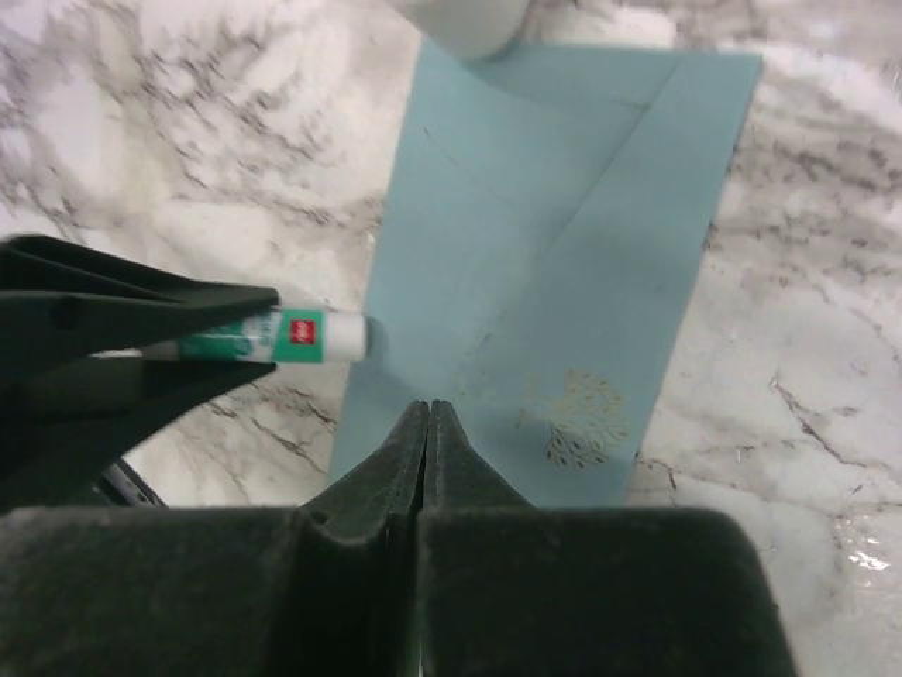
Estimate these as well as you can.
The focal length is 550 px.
**Question:** With the gripper opened to 0.03 m, will the small white cap at (346,332) fit between the fingers?
**Answer:** Yep.

**Question:** How far apart are the green glue stick at (283,334) and the small white cap at (346,332) in real space, point to point? Round it.
**Answer:** 0.02 m.

**Question:** How far is the small white cap at (346,332) from where the picture was taken? Round it.
**Answer:** 0.19 m.

